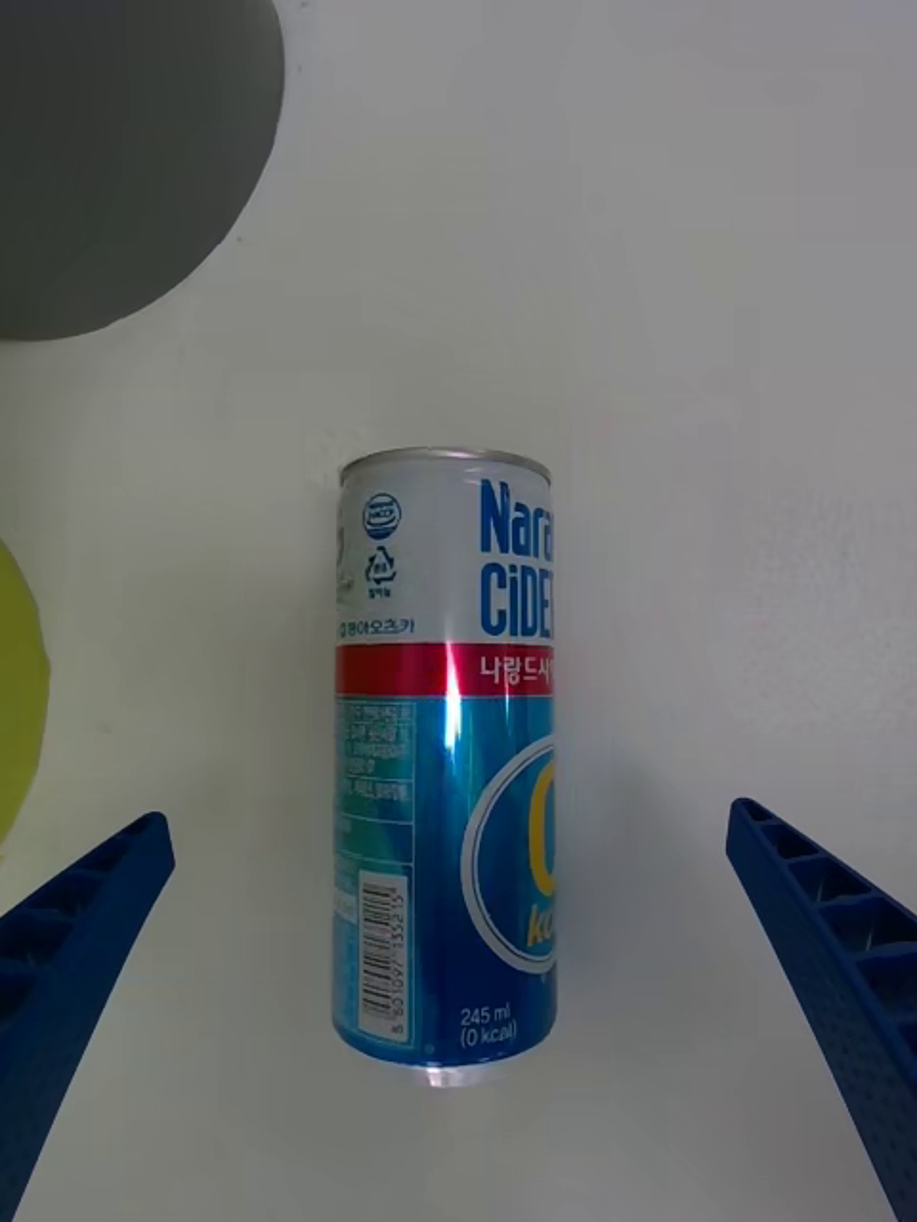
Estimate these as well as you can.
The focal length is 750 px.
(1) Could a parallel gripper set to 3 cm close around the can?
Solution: No
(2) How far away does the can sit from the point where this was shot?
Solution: It's 15.5 cm away.
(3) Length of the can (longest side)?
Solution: About 12.7 cm, I think.
